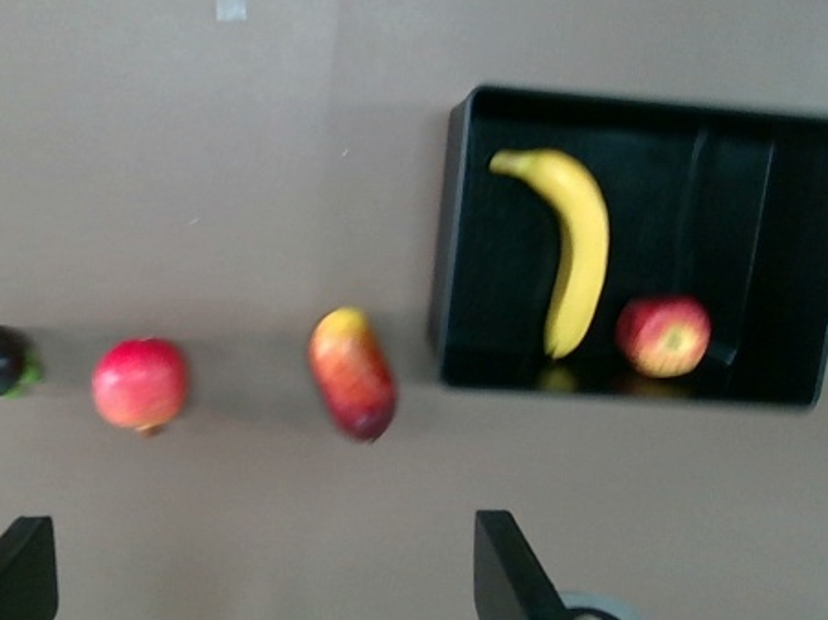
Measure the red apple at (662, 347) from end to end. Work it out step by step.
Actual size ≈ 7.0 cm
Opposite edges: (662, 296), (662, 376)
Size in pixels = 376 - 296 = 80 px
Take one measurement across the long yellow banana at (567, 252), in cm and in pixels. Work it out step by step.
Actual size ≈ 16.1 cm
Opposite edges: (536, 149), (589, 323)
Size in pixels = √((589 - 536)² + (323 - 149)²) = 182 px
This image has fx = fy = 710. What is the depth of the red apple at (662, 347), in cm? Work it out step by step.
Depth = focal length × actual size / size in pixels = 710 × 7.0 / 80 = 62.1 cm
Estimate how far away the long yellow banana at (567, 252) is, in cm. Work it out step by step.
Depth = focal length × actual size / size in pixels = 710 × 16.1 / 182 = 62.8 cm
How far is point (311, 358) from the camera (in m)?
0.634
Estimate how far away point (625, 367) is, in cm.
63.8
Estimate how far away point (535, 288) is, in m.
0.659
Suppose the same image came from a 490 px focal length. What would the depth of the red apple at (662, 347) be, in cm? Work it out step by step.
Depth = focal length × actual size / size in pixels = 490 × 7.0 / 80 = 42.9 cm
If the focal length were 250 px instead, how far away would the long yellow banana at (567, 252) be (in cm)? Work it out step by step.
Depth = focal length × actual size / size in pixels = 250 × 16.1 / 182 = 22.1 cm
